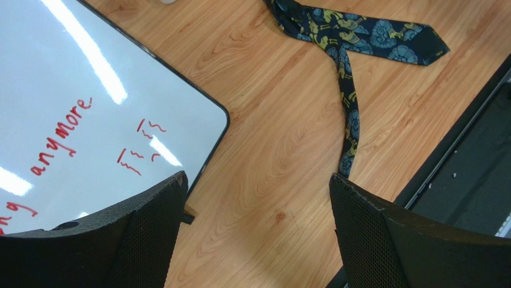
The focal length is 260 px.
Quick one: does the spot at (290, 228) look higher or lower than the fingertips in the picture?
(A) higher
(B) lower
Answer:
B
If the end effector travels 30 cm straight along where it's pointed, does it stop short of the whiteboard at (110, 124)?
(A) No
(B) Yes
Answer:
A
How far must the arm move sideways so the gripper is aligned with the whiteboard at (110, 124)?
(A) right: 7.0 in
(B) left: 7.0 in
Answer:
B
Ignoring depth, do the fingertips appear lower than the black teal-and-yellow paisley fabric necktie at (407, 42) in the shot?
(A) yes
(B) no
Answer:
A
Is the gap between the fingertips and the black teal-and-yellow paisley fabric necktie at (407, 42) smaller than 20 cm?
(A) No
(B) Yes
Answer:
A
